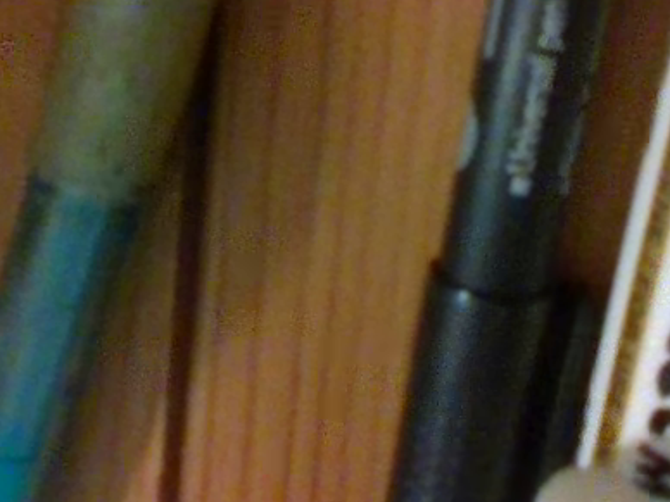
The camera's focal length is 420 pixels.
[request] depth of point (520,297)
Measure in cm. Format: JSON
[reply] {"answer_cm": 6.4}
[request] What is the distance between the camera and point (325,2) (cm)? Format: JSON
[reply] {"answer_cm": 5.9}
[request] What's the straight distance from point (325,2) over to point (354,37) (cm)? Format: JSON
[reply] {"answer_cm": 0.7}
[request] Camera-to-point (593,294) range (cm)? Format: JSON
[reply] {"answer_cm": 6.8}
[request] What is the depth value of point (354,37) (cm)? Format: JSON
[reply] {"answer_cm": 6.1}
[request] Quick one: depth of point (582,12) (cm)? Format: JSON
[reply] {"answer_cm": 5.3}
[request] How far apart, point to point, are point (582,12) and point (520,297) (cm)? Format: JSON
[reply] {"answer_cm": 3.9}
